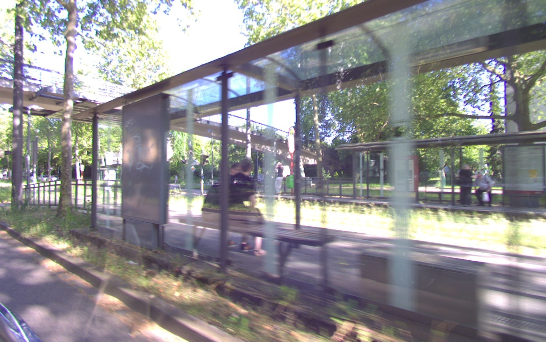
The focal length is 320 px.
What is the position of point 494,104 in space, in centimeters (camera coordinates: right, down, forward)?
(1660, -485, 2394)

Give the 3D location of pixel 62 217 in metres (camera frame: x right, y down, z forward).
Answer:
(-5.36, 1.14, 8.02)

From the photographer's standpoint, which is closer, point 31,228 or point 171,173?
point 171,173

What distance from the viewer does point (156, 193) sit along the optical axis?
457 cm

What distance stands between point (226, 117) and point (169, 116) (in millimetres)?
1445

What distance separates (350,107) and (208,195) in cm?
2071

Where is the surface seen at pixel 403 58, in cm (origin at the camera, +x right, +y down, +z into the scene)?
(96, -80, 234)

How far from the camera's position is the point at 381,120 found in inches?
905

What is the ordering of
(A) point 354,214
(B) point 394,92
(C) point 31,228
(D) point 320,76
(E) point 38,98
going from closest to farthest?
(B) point 394,92
(D) point 320,76
(C) point 31,228
(A) point 354,214
(E) point 38,98

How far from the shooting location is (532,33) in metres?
1.84

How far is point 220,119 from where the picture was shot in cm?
357

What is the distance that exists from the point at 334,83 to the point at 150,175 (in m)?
3.11

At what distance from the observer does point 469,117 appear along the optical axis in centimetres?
2080

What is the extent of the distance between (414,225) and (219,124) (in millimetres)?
6615

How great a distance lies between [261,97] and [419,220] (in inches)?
219

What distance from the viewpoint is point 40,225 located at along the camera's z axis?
7.15 meters

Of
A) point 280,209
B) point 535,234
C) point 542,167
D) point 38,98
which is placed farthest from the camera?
point 38,98

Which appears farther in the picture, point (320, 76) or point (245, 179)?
point (245, 179)

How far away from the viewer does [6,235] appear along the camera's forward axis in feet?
25.4

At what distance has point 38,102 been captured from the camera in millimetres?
16669

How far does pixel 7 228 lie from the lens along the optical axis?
8032mm

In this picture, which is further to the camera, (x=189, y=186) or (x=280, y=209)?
(x=280, y=209)

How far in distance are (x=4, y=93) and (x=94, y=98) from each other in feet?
13.5
